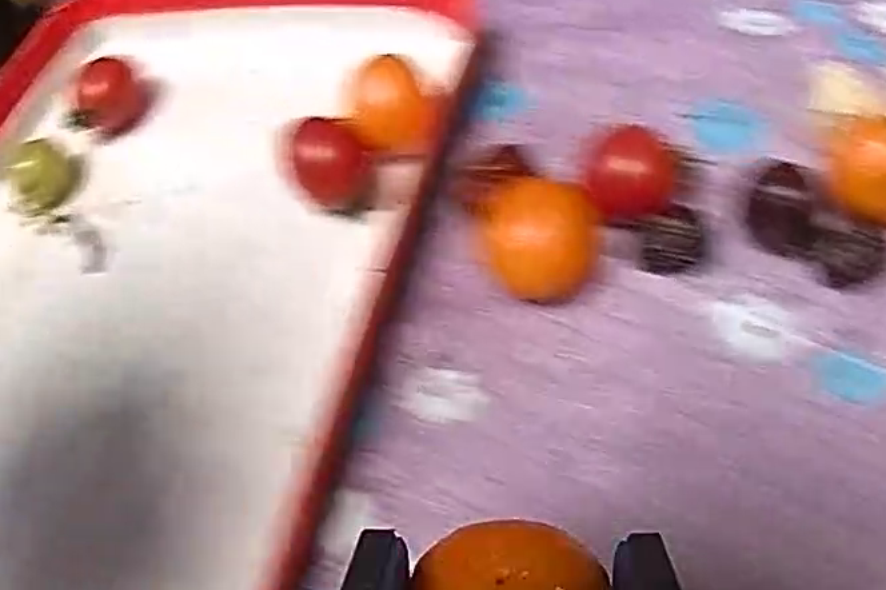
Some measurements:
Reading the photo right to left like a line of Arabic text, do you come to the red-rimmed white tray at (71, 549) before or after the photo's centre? after
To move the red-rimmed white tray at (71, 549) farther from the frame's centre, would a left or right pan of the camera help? right
